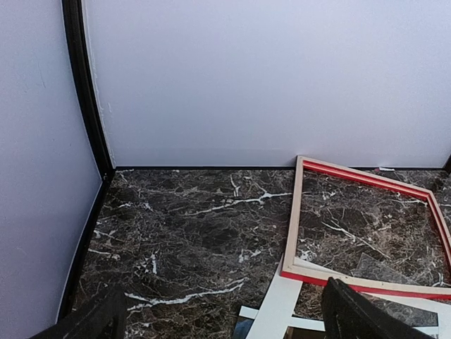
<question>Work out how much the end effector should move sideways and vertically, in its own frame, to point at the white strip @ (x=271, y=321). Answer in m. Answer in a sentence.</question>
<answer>In the gripper's frame, pointing the fingers straight at the white strip @ (x=271, y=321) calls for a shift of 0.074 m right and 0.241 m down.</answer>
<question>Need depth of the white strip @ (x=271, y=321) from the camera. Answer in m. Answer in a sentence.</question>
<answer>The camera is 0.304 m from the white strip @ (x=271, y=321).</answer>
